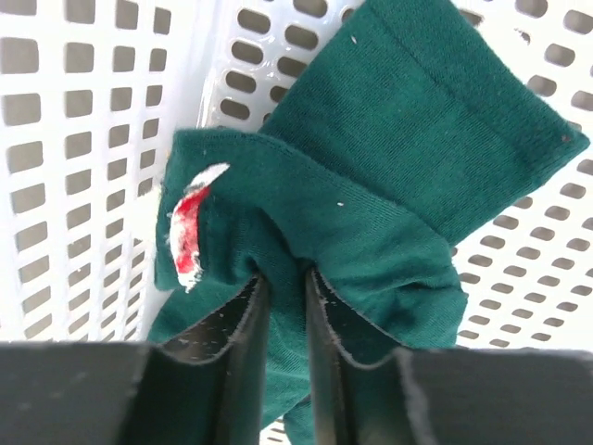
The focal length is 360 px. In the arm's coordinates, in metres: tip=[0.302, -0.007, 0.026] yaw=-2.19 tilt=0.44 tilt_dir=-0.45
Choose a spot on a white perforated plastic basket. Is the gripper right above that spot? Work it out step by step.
White perforated plastic basket: at (84, 139)
Spot straight below the gripper: (287, 274)
Offset right in the picture: about -0.048 m
Offset up in the picture: about 0.062 m
Picture right, in the arm's axes = (cos(yaw), sin(yaw)) = (cos(-2.19), sin(-2.19)) = (-0.580, -0.814)
Picture up, in the arm's axes = (-sin(yaw), cos(yaw)) = (0.814, -0.580)
Move = offset right * picture right + offset up * picture up = -0.048 * (-0.580, -0.814) + 0.062 * (0.814, -0.580) = (0.078, 0.003) m
Target = tip + move = (0.302, -0.007) + (0.078, 0.003) = (0.380, -0.004) m
Distance to move = sqrt(0.078^2 + 0.003^2) = 0.078 m
Lined up (within 0.02 m)? 0.078 >= 0.02, so no
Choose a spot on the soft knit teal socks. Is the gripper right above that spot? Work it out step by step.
Soft knit teal socks: at (398, 167)
Spot straight below the gripper: (287, 274)
Offset right in the picture: about 0.039 m
Offset up in the picture: about 0.046 m
Picture right, in the arm's axes = (cos(yaw), sin(yaw)) = (cos(-2.19), sin(-2.19)) = (-0.580, -0.814)
Picture up, in the arm's axes = (-sin(yaw), cos(yaw)) = (0.814, -0.580)
Move = offset right * picture right + offset up * picture up = 0.039 * (-0.580, -0.814) + 0.046 * (0.814, -0.580) = (0.015, -0.058) m
Target = tip + move = (0.302, -0.007) + (0.015, -0.058) = (0.317, -0.065) m
Distance to move = sqrt(0.015^2 + (-0.058)^2) = 0.060 m
Lined up (within 0.02 m)? 0.060 >= 0.02, so no
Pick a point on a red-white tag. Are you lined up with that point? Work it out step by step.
Red-white tag: at (190, 223)
Spot straight below the gripper: (287, 274)
Offset right in the picture: about -0.035 m
Offset up in the picture: about 0.025 m
Picture right, in the arm's axes = (cos(yaw), sin(yaw)) = (cos(-2.19), sin(-2.19)) = (-0.580, -0.814)
Picture up, in the arm's axes = (-sin(yaw), cos(yaw)) = (0.814, -0.580)
Move = offset right * picture right + offset up * picture up = -0.035 * (-0.580, -0.814) + 0.025 * (0.814, -0.580) = (0.041, 0.014) m
Target = tip + move = (0.302, -0.007) + (0.041, 0.014) = (0.343, 0.007) m
Distance to move = sqrt(0.041^2 + 0.014^2) = 0.043 m
Lined up (within 0.02 m)? 0.043 >= 0.02, so no
